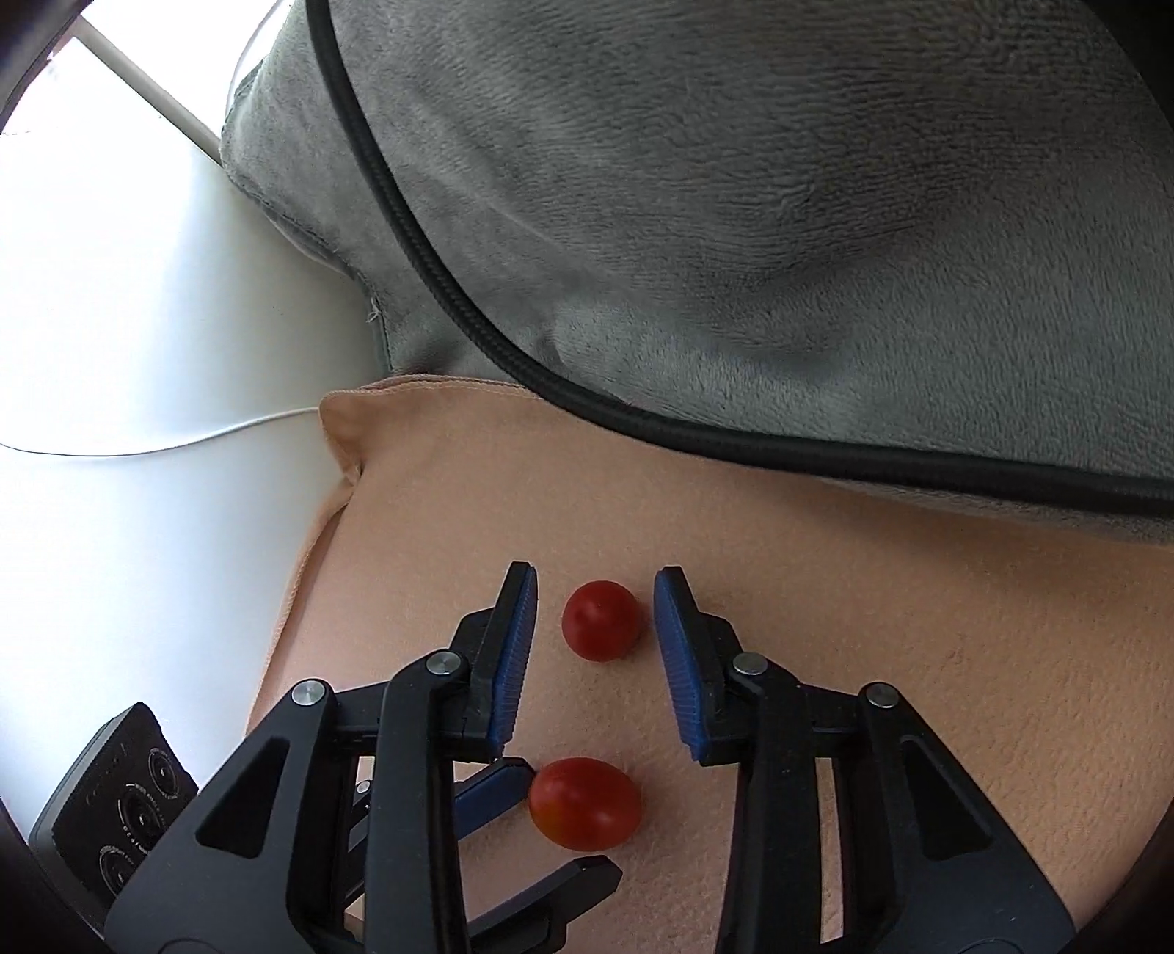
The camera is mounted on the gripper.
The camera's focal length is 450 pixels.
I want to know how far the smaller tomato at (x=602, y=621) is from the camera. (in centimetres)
12.3

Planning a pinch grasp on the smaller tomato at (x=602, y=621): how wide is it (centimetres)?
2.5

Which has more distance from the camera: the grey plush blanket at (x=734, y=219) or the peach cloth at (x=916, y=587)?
peach cloth

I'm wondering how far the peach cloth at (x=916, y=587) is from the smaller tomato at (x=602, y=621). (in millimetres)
90

